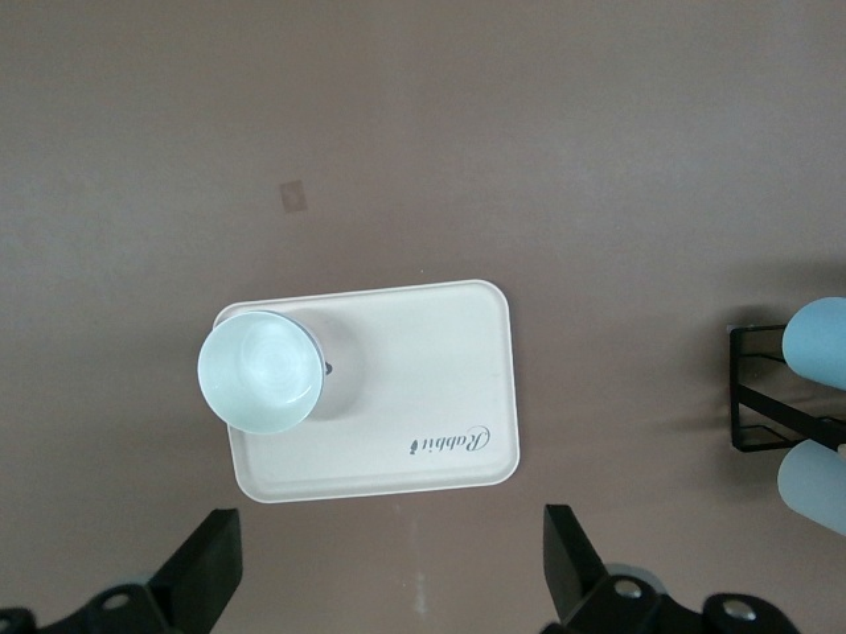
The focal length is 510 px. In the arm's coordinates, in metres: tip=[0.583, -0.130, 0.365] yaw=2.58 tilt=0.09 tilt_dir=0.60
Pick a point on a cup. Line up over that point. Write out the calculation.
Cup: at (259, 366)
Going straight down, the gripper lands at: (429, 322)
Error right in the picture ≈ -0.176 m
Error up in the picture ≈ -0.040 m
Picture right, in the arm's axes = (cos(yaw), sin(yaw)) = (cos(2.58), sin(2.58)) = (-0.846, 0.533)
Picture up, in the arm's axes = (-sin(yaw), cos(yaw)) = (-0.533, -0.846)
Move = error right × picture right + error up × picture up = -0.176 × (-0.846, 0.533) + (-0.040) × (-0.533, -0.846) = (0.170, -0.060) m
Goal = tip + move = (0.583, -0.130) + (0.170, -0.060) = (0.753, -0.190) m
Distance to move = √(0.170² + (-0.060)²) = 0.180 m
Lined up to begin with (within 0.02 m)? 0.180 ≥ 0.02, so no
